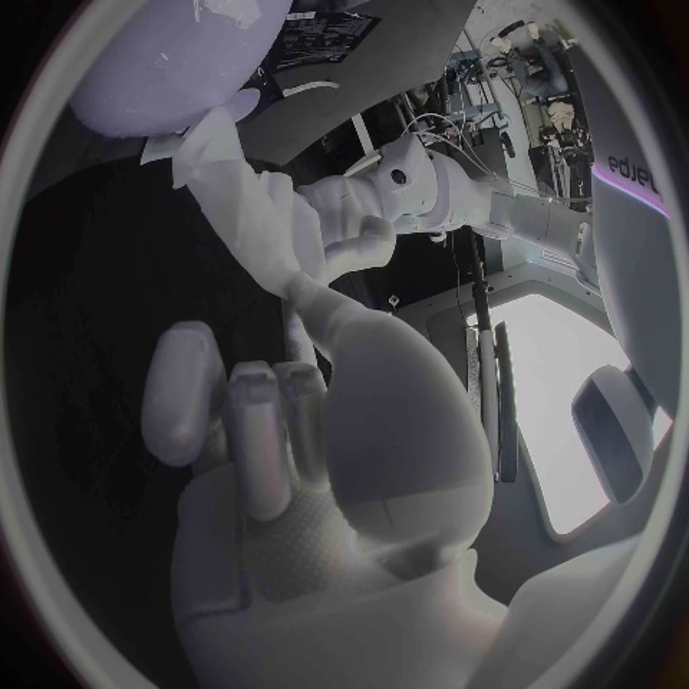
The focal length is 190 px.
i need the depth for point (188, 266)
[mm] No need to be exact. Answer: 505
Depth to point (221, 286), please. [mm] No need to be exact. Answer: 621
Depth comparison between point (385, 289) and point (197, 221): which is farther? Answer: point (385, 289)
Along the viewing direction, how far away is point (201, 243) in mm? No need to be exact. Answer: 555
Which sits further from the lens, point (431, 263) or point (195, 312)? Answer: point (431, 263)
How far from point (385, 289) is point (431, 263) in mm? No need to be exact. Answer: 783
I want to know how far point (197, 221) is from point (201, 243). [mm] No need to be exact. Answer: 72
